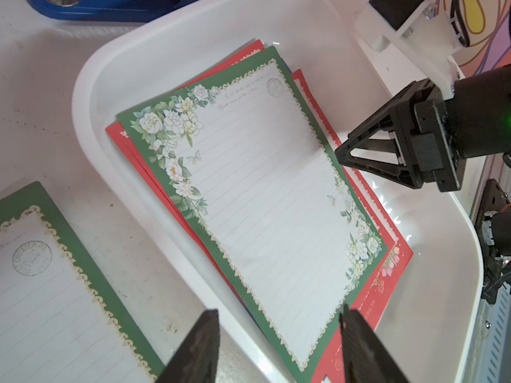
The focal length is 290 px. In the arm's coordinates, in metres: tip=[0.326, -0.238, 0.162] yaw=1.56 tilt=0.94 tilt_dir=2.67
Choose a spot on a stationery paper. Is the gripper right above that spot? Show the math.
Stationery paper: at (229, 138)
Spot straight below the gripper: (175, 296)
Offset right in the image ≈ 0.034 m
Offset up in the image ≈ 0.124 m
Image right, in the arm's axes = (cos(yaw), sin(yaw)) = (cos(1.56), sin(1.56)) = (0.011, 1.000)
Image up, in the arm's axes = (-sin(yaw), cos(yaw)) = (-1.000, 0.011)
Move = offset right * image right + offset up * image up = 0.034 * (0.011, 1.000) + 0.124 * (-1.000, 0.011) = (-0.124, 0.035) m
Goal = tip + move = (0.326, -0.238) + (-0.124, 0.035) = (0.202, -0.203) m
Distance to move = sqrt((-0.124)^2 + 0.035^2) = 0.129 m
Lined up (within 0.02 m)? 0.129 >= 0.02, so no
